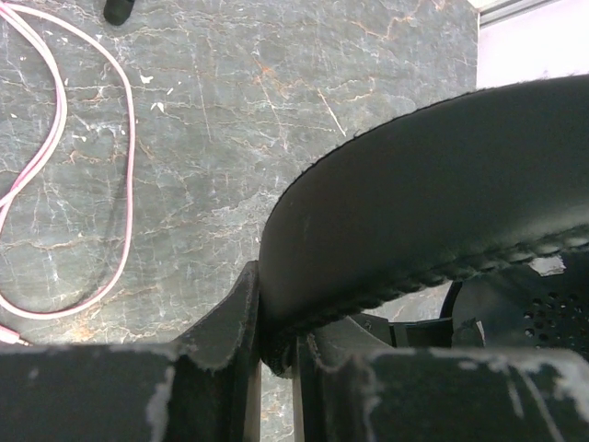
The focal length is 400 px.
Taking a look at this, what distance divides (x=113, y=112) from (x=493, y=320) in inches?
12.00

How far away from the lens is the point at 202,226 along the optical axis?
1.218 ft

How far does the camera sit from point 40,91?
0.28m

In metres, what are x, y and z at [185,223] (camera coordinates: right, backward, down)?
(-0.100, -0.361, 0.002)

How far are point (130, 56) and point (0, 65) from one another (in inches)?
3.70

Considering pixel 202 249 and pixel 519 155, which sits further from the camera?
pixel 202 249

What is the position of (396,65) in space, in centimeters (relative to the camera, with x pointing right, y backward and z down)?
(14.6, -57.9, -22.4)

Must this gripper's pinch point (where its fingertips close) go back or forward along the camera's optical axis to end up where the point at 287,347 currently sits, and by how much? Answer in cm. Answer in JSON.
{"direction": "back", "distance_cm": 5.6}

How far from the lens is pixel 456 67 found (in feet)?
2.29

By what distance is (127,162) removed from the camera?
0.33 m

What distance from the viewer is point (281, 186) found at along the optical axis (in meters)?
0.43

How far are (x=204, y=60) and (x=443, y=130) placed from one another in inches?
13.68

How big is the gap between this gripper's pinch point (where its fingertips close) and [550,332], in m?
0.12

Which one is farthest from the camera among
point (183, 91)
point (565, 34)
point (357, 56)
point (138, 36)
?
point (565, 34)

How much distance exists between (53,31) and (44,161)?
0.10m

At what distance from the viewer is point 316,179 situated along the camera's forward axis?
90mm

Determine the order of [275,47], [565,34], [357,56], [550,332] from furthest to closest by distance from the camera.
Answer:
[565,34], [357,56], [275,47], [550,332]

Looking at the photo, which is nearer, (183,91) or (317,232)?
(317,232)

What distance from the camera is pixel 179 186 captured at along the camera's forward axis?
35.6cm

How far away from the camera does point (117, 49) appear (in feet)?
1.05

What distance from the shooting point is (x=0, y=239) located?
0.27 meters

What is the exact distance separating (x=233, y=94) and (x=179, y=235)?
0.15 m

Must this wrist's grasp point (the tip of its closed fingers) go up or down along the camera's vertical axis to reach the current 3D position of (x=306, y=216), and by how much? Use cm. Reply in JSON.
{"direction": "up", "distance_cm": 2.0}

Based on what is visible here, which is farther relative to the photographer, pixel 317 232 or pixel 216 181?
pixel 216 181

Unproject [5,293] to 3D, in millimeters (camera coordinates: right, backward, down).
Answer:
(-202, -270, 51)

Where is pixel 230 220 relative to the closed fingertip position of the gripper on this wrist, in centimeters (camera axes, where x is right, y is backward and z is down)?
(-5.7, -24.3, -1.9)

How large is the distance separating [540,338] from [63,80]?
0.34 metres
